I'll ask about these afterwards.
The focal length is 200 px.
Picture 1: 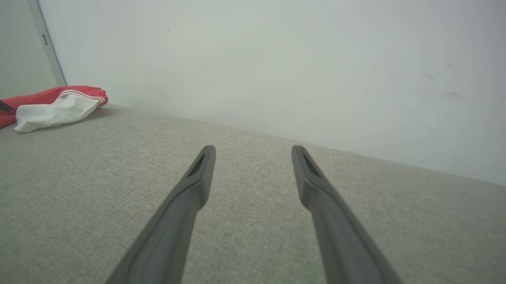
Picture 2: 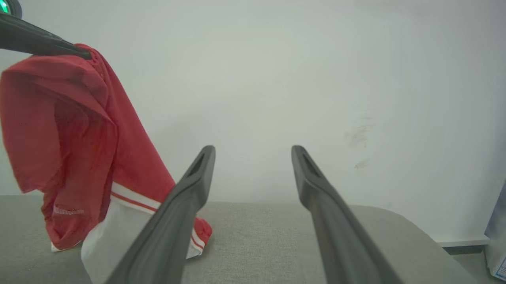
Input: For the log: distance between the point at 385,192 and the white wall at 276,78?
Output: Around 0.503 m.
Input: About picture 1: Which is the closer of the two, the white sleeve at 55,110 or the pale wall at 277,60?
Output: It's the white sleeve.
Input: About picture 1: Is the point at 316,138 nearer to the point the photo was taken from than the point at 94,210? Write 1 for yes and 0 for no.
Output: 0
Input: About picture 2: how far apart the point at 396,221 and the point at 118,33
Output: Roughly 0.818 m in a straight line.
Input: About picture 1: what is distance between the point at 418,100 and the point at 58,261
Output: I get 0.537 m.
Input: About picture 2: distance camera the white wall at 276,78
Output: About 0.529 m.
